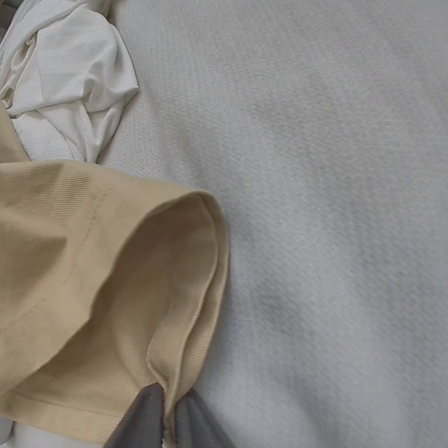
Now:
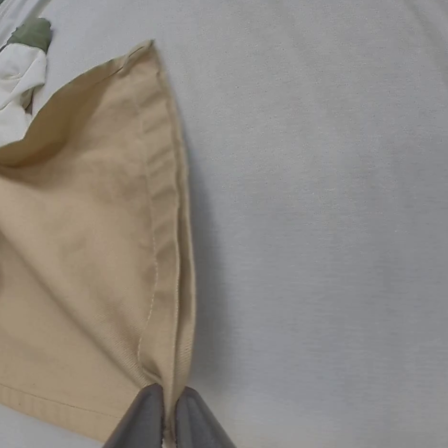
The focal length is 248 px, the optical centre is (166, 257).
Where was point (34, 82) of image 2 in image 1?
out of view
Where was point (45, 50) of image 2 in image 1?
out of view
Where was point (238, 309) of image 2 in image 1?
moved
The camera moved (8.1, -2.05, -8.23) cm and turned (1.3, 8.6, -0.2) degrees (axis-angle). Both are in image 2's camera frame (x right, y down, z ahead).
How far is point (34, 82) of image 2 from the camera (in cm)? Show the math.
Match in image 1: out of view, so can't triangulate
Estimated depth ≈ 20.4 cm
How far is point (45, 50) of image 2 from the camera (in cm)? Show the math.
Match in image 1: out of view, so can't triangulate
Estimated depth ≈ 23.0 cm
